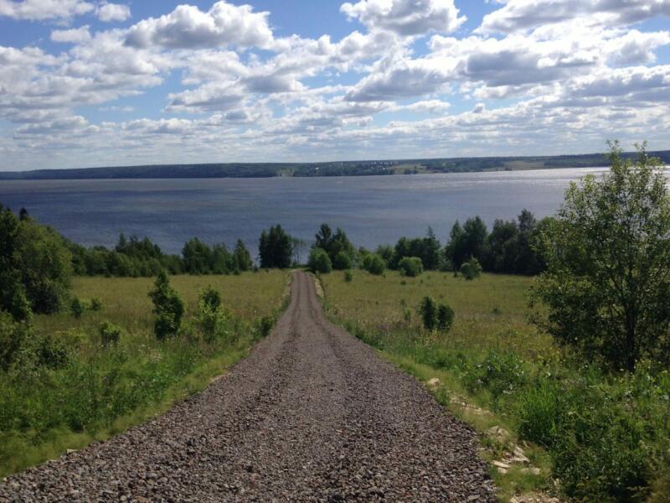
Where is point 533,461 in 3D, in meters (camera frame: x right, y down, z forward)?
(2.80, 2.96, 7.66)

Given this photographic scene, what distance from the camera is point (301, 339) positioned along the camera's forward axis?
22.4 meters

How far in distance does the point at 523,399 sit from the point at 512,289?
2304 inches

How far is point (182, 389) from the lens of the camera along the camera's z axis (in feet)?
40.4

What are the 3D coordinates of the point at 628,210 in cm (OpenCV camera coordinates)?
(821, -114, 1520)

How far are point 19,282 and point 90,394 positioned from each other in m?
33.5

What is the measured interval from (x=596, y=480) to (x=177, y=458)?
5648mm

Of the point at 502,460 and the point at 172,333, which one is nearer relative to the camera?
the point at 502,460

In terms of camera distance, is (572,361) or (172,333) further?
(172,333)

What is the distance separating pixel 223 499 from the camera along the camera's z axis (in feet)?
22.3

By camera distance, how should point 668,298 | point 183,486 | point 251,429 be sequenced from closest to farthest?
1. point 183,486
2. point 251,429
3. point 668,298

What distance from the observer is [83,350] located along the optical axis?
1812 centimetres

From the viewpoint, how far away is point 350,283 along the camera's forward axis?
66500mm

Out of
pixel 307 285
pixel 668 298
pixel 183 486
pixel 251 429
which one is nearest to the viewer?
pixel 183 486

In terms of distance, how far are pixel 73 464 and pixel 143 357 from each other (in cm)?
817

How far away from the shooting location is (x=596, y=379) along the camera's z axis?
1035cm

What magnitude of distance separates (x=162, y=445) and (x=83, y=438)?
1.46 metres

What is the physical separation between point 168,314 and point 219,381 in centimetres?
1151

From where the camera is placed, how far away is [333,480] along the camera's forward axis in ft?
24.0

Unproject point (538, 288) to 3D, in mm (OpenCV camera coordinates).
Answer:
(6134, 1121, 16344)

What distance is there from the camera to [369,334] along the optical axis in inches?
940

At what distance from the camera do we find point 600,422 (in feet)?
24.0

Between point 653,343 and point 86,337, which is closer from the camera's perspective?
point 653,343
